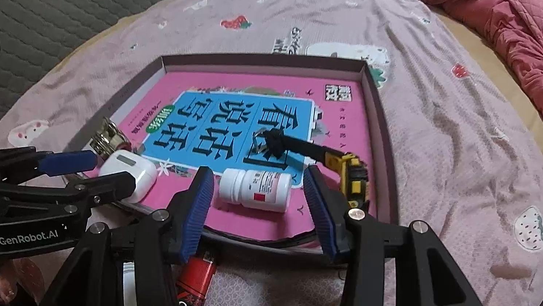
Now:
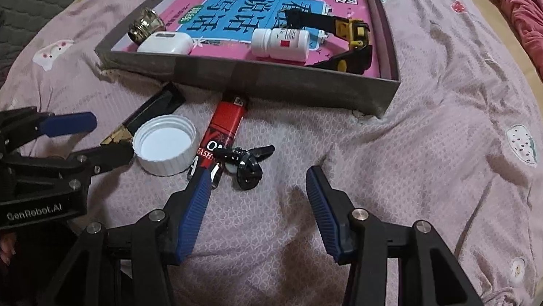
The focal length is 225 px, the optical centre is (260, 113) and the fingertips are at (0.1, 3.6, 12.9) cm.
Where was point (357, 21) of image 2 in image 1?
[352, 164]
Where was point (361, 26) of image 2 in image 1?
[357, 178]
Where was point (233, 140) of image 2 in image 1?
[204, 301]
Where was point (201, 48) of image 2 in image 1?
[166, 178]
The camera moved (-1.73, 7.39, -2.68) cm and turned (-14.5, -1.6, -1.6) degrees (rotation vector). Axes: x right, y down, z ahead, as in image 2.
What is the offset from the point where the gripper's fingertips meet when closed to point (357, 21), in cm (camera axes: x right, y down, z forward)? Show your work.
In image 1: (352, 164)
Lens distortion: too large to triangulate
Estimated depth ~ 15.3 cm
Right of the camera ~ 7.6 cm
Down from the camera ~ -7.1 cm
From the fingertips = (right, down, depth) - fingertips = (7.6, -7.1, 15.3) - (0.1, 3.6, 12.9) = (7.5, -10.7, 2.4) cm
Between the fingers? no
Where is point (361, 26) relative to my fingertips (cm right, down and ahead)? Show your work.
In image 1: (357, 178)
Lens distortion: too large to triangulate
Estimated depth ~ 14.8 cm
Right of the camera ~ 7.6 cm
Down from the camera ~ -6.5 cm
From the fingertips = (right, down, depth) - fingertips = (7.6, -6.5, 14.8) - (0.1, 3.6, 12.9) = (7.5, -10.1, 1.9) cm
Between the fingers? no
